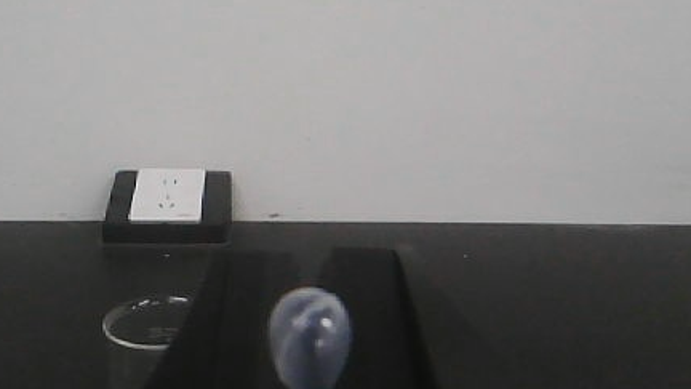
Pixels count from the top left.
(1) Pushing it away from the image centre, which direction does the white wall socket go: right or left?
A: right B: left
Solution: B
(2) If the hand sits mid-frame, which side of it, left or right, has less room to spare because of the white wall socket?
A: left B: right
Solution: A
